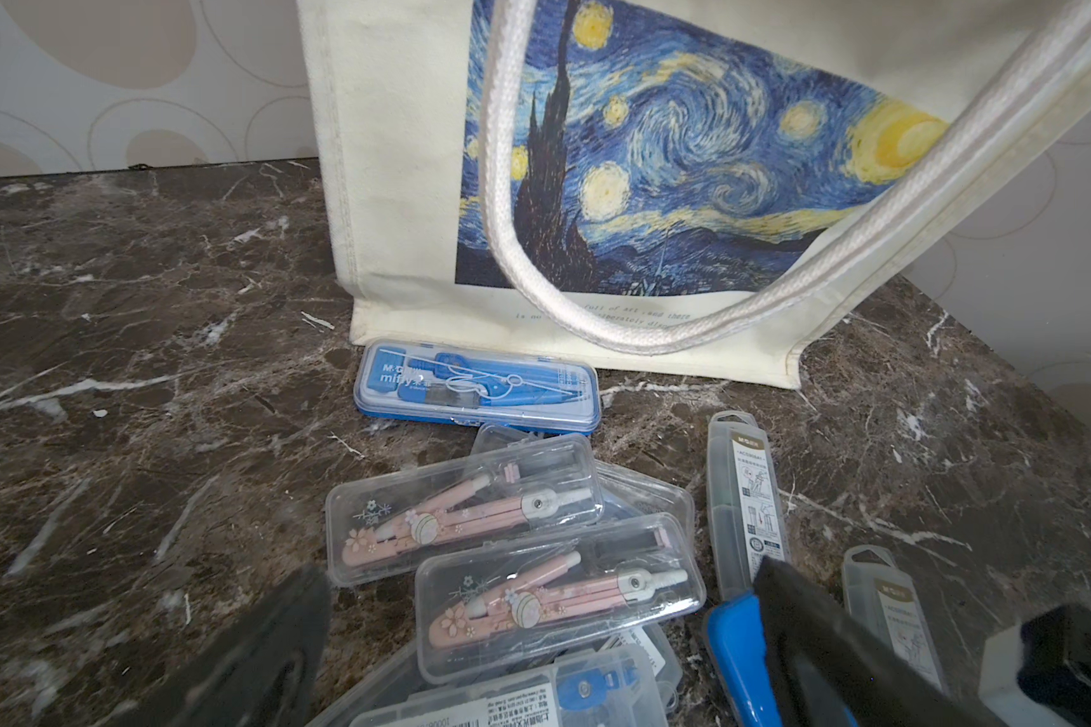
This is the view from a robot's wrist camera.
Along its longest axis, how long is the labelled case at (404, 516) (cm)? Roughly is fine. 14
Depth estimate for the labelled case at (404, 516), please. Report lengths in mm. 212
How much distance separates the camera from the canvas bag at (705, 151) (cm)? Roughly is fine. 22
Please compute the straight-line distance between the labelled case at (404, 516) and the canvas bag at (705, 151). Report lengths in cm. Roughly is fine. 23
